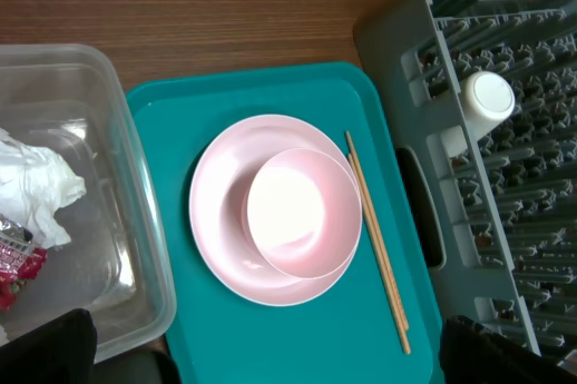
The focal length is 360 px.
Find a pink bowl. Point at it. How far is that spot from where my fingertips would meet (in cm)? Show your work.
Where the fingertips would meet: at (265, 329), depth ≈ 9.5 cm
Pink bowl: at (304, 207), depth ≈ 37.8 cm
Ahead = object depth - fingertip depth = 37.8 - 9.5 = 28.3 cm
Right of the fingertips ≈ 3.7 cm
Down from the fingertips ≈ -2.7 cm
Distance = sqrt(ahead^2 + right^2 + down^2) = sqrt(28.3^2 + 3.7^2 + (-2.7)^2) = 28.7 cm
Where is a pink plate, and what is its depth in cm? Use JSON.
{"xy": [266, 134], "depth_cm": 36.4}
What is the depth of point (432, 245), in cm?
43.1
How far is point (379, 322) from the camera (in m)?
0.407
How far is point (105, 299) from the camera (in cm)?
29.5
